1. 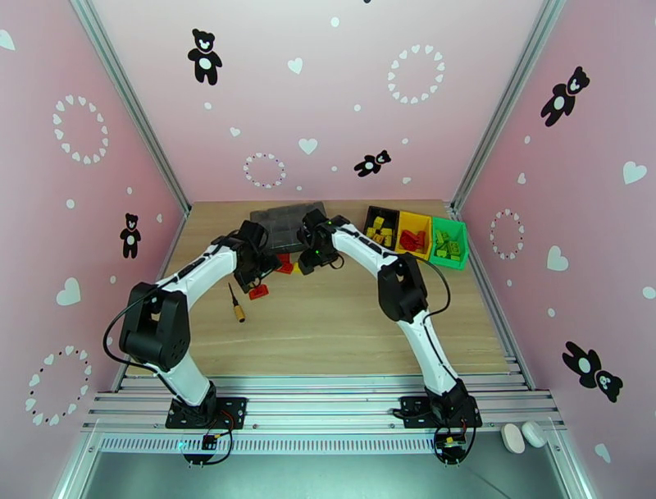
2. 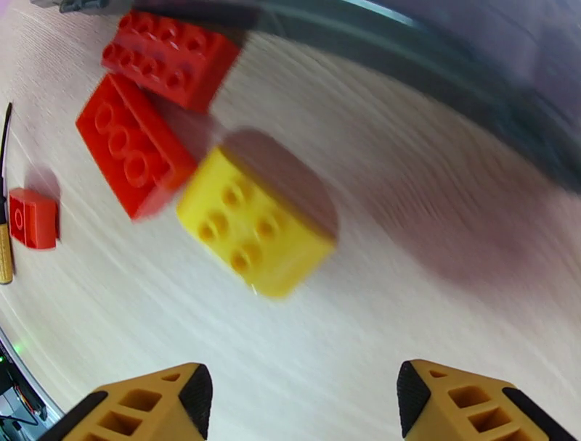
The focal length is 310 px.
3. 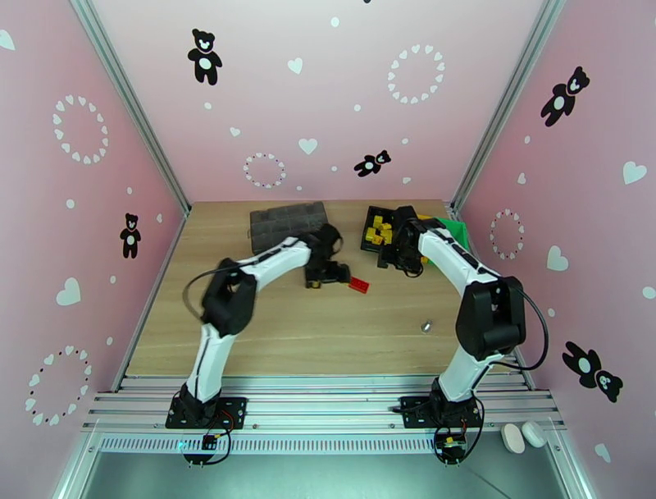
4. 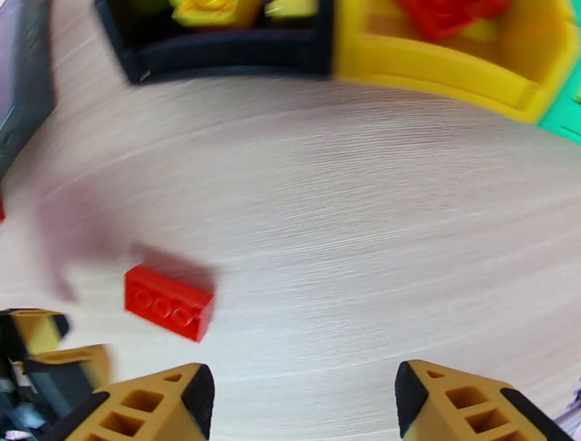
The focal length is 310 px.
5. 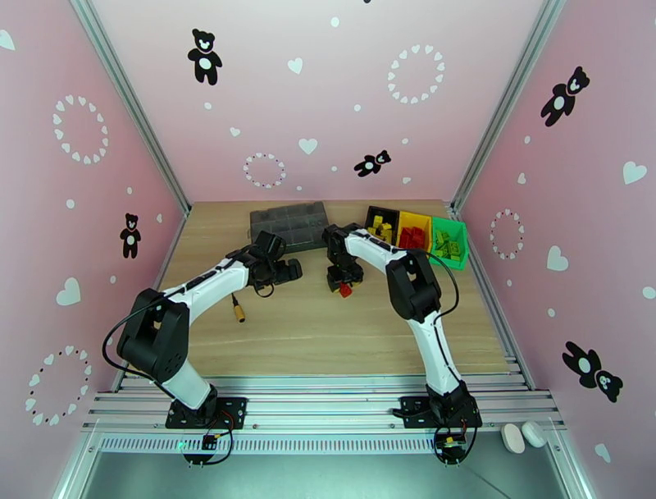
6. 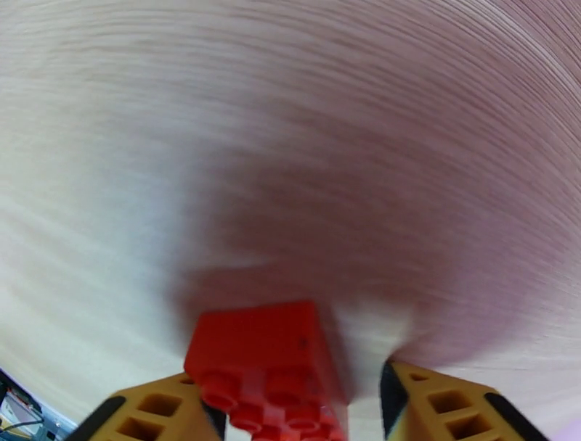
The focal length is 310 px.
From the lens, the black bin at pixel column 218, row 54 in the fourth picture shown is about 0.128 metres away.
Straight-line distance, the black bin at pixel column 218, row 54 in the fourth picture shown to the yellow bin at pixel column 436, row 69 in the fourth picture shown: 0.106 metres.
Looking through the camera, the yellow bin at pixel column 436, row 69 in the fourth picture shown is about 0.118 metres away.
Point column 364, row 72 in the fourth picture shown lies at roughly 0.127 metres from the camera.
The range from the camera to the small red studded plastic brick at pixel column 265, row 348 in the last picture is 0.064 metres.
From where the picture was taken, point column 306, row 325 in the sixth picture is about 0.068 metres away.
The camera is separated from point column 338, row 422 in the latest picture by 0.075 metres.
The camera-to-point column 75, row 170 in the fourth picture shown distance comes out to 0.193 metres.
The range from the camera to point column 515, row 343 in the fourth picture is 0.191 metres.
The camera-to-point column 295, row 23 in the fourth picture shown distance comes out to 0.131 metres.
